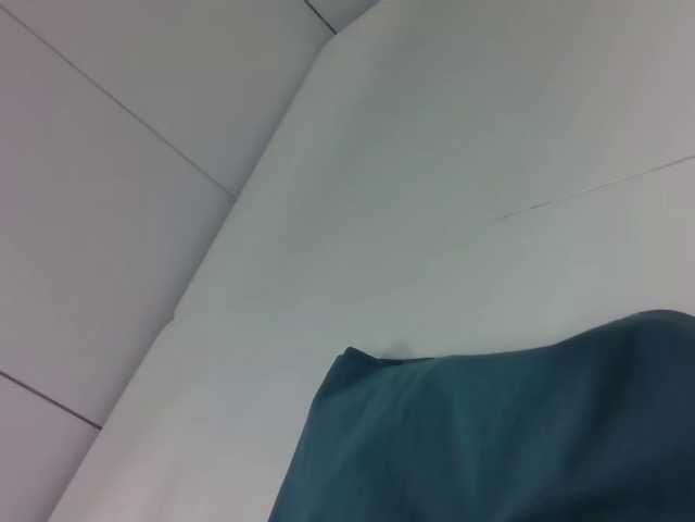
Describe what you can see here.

A dark teal piece of fabric rises at the bottom in front of a plain pale surface, with light panels separated by thin dark seams on the left.

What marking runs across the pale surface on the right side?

A thin, faint dark line

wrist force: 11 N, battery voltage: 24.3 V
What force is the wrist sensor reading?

The wrist force sensor reads 11 N.

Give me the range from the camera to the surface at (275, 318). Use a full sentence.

The camera is separated from the surface at (275, 318) by 641 mm.

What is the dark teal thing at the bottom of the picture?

It looks like a piece of smooth cloth, though it's unclear what it belongs to.

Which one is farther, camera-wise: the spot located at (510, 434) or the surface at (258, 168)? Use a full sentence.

Looking at the spot located at (510, 434) and the surface at (258, 168), the one further back is the surface at (258, 168).

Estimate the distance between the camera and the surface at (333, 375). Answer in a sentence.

The camera's distance to the surface at (333, 375) comes out to 488 mm.

